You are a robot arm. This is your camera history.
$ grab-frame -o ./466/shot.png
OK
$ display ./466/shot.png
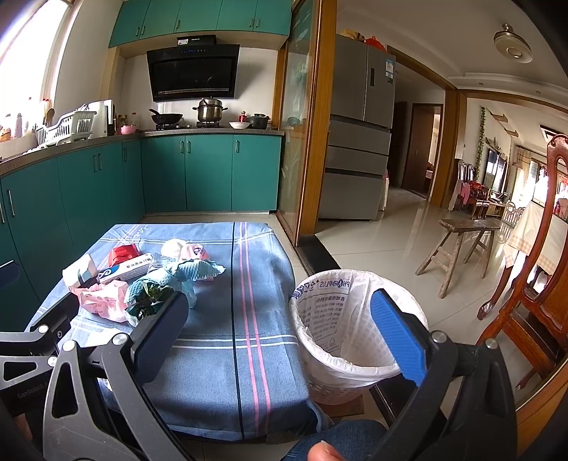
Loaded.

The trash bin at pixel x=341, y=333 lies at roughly 1.8ft from the camera.
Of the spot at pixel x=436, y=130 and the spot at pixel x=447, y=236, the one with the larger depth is the spot at pixel x=436, y=130.
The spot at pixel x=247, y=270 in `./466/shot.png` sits 1.5ft from the camera.
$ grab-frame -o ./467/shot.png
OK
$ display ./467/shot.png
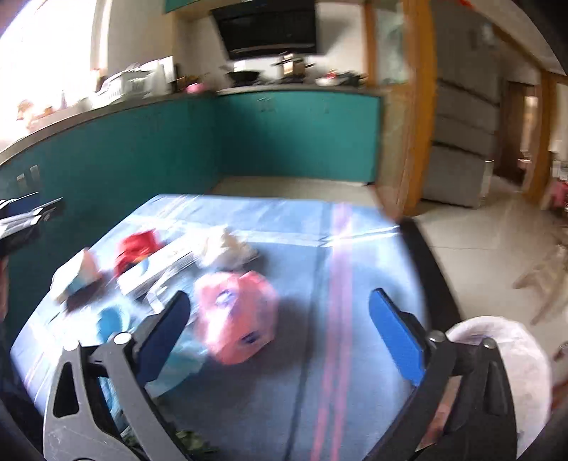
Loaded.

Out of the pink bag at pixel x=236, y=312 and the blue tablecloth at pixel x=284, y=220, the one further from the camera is the blue tablecloth.
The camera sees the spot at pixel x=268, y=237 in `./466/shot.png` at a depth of 1.8ft.
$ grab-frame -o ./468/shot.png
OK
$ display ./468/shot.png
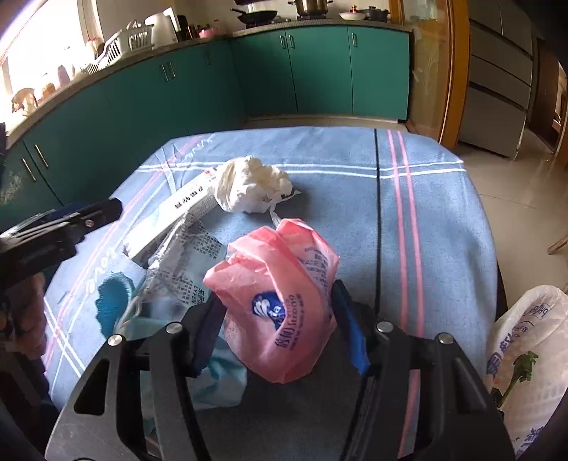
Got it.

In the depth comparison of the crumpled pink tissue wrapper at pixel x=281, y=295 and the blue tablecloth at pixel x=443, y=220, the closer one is the crumpled pink tissue wrapper.
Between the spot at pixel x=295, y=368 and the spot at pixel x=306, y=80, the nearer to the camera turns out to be the spot at pixel x=295, y=368.
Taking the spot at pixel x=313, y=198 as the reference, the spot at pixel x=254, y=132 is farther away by 0.4ft.
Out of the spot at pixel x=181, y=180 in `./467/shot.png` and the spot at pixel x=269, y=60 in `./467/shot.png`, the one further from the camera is the spot at pixel x=269, y=60 in `./467/shot.png`.
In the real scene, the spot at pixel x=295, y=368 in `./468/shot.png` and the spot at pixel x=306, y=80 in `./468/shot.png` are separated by 5.5ft, point to point.
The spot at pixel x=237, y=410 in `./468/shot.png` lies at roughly 0.3ft from the camera.
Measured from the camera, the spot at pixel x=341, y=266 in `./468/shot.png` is 0.5ft away.
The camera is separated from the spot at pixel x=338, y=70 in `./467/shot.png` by 5.2ft.
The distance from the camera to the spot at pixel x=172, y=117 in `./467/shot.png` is 3.4ft.
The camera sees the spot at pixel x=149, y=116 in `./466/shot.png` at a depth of 6.0ft.
